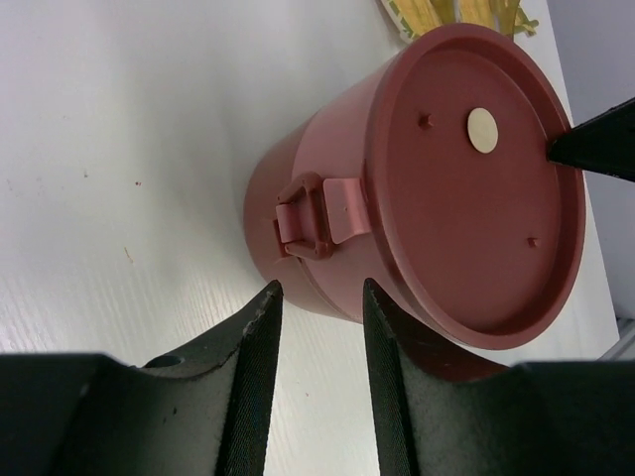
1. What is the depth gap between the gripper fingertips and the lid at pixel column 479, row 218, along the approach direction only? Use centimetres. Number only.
3.9
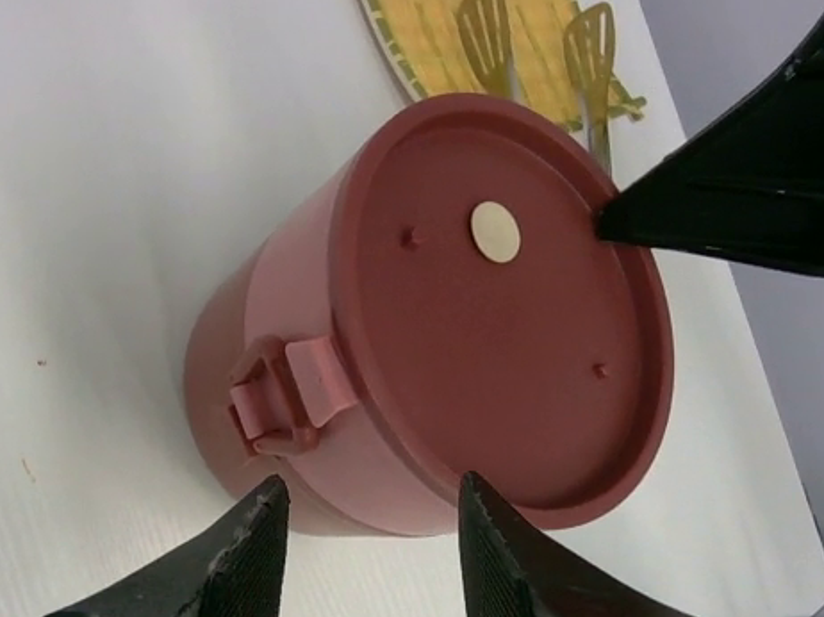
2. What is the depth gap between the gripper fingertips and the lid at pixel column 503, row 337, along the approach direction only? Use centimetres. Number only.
8.0
